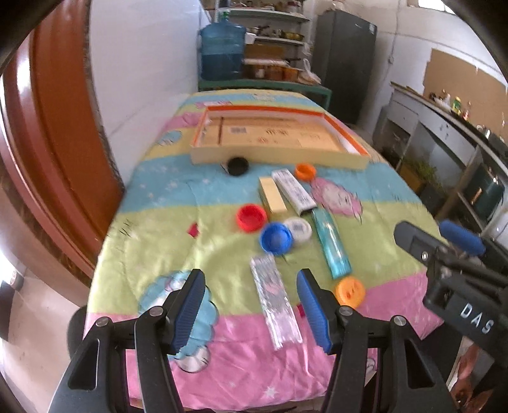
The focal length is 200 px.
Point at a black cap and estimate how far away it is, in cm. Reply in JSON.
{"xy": [237, 166], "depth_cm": 26.4}
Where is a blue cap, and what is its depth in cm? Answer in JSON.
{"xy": [276, 238], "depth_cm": 18.6}
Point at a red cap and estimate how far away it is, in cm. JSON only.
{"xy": [251, 217], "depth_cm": 21.2}
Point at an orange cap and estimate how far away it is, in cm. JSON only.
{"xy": [350, 291], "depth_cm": 14.8}
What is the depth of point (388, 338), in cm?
5.6
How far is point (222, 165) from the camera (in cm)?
27.4
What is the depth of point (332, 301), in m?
0.083
